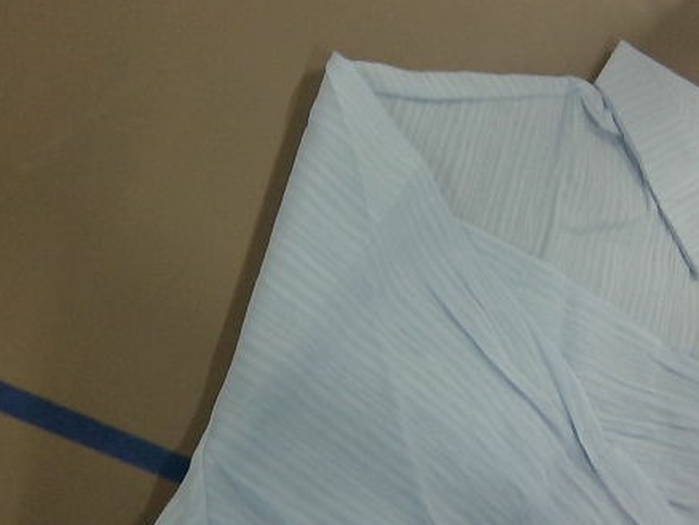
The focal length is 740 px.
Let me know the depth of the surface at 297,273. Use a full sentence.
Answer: The camera sees the surface at 297,273 at a depth of 32.1 cm.
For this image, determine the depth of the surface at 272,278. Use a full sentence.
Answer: The picture puts the surface at 272,278 at a depth of 31.6 cm.
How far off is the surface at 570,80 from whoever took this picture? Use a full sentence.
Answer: By my estimate, the surface at 570,80 is 41.2 cm from the camera.
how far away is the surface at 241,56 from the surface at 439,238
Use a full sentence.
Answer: The surface at 439,238 and the surface at 241,56 sit about 12.5 cm from each other.
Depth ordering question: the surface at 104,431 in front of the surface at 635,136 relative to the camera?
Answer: yes
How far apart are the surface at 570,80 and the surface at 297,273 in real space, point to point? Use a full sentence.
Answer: Measured in 3D, the distance from the surface at 570,80 to the surface at 297,273 is 20.0 cm.
